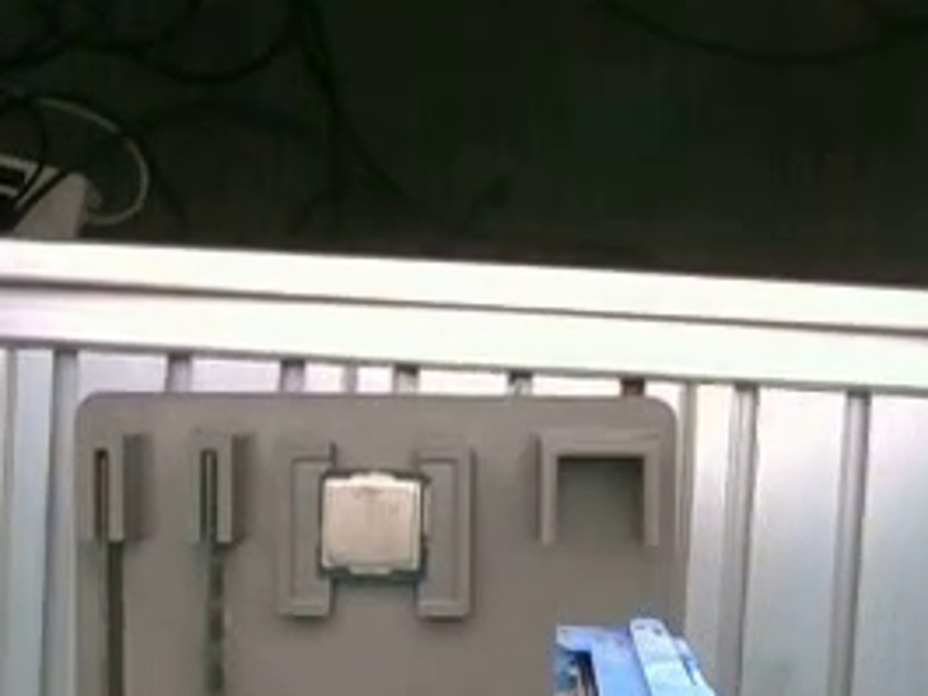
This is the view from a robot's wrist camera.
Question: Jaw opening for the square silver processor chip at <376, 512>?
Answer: 3.3 cm

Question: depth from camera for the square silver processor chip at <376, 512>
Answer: 46.5 cm

